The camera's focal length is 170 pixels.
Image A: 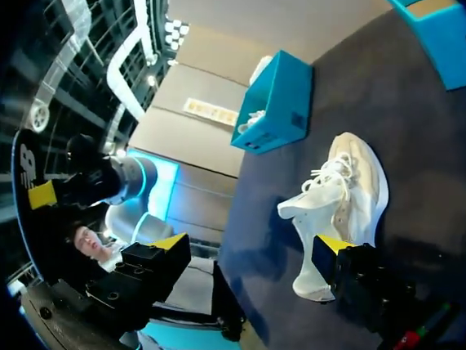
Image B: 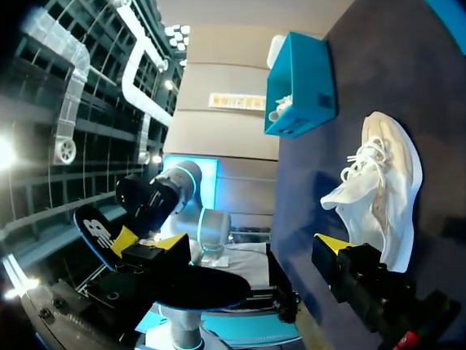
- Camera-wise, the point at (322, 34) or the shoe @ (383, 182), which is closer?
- the shoe @ (383, 182)
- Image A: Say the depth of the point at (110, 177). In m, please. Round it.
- 0.2 m
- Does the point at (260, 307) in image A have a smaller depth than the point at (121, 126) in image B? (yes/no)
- yes
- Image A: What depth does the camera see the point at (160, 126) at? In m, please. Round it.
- 2.0 m
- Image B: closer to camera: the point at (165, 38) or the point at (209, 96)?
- the point at (209, 96)
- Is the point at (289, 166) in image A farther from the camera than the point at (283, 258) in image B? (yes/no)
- no
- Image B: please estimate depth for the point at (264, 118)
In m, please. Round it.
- 2.2 m
